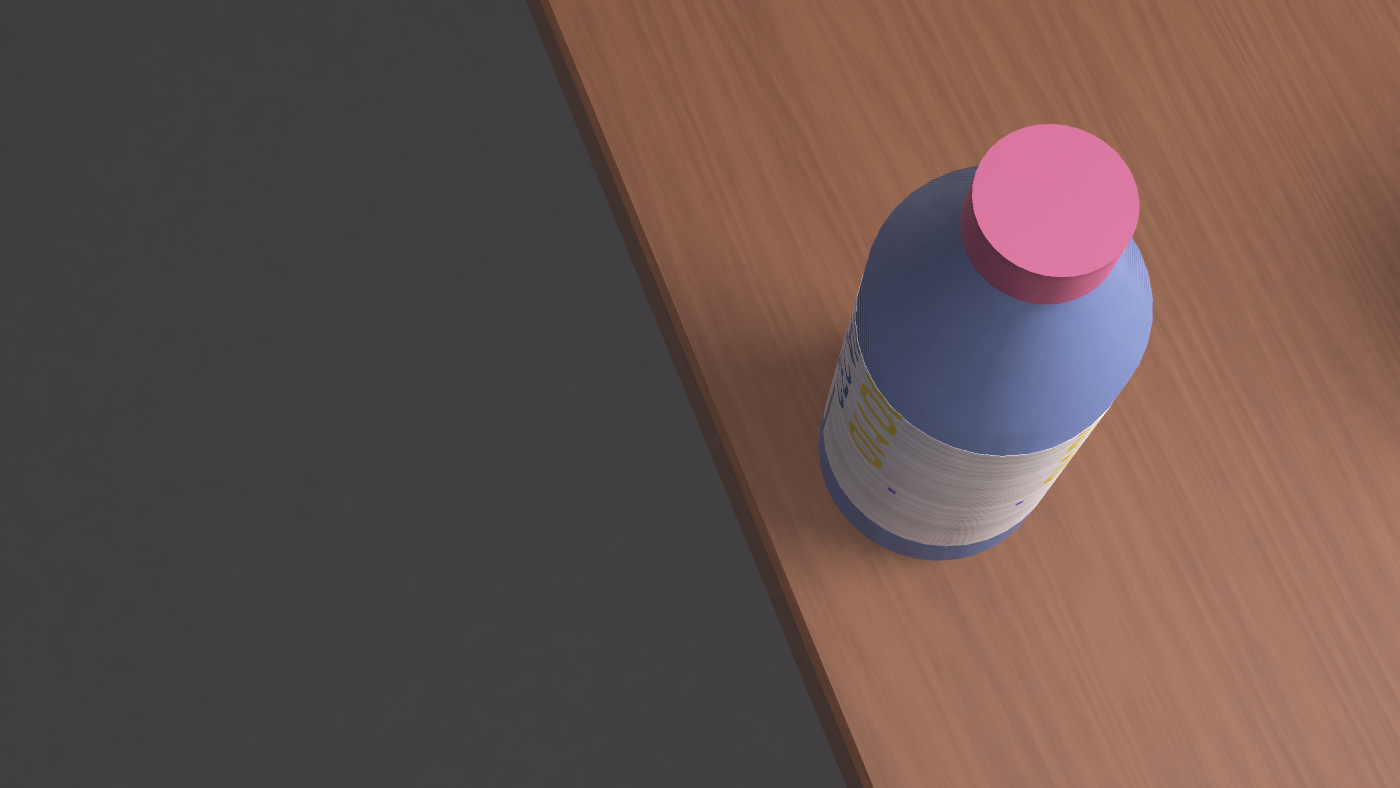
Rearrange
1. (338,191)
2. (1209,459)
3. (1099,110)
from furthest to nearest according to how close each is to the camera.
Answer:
(338,191)
(1099,110)
(1209,459)

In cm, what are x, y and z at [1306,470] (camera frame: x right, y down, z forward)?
(15.5, 2.0, 47.2)

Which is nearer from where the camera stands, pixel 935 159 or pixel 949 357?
pixel 949 357

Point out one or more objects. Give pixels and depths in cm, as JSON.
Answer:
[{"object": "bottle", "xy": [986, 343], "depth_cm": 35.0}]

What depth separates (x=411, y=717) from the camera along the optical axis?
122.0 centimetres

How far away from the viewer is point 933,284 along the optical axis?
353mm

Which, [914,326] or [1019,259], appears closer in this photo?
[1019,259]

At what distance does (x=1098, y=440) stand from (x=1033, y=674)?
0.209 ft

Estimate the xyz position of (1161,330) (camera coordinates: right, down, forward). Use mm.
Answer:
(121, -17, 483)

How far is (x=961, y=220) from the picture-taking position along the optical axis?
341 millimetres

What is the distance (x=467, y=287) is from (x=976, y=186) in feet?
3.328

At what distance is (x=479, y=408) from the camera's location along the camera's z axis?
4.237ft

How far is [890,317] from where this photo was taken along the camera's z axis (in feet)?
1.195

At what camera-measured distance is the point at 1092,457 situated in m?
0.472

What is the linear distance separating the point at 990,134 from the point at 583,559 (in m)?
0.795

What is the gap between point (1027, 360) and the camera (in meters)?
0.350

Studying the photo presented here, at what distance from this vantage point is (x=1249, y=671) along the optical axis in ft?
1.492

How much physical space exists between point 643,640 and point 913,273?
906 mm
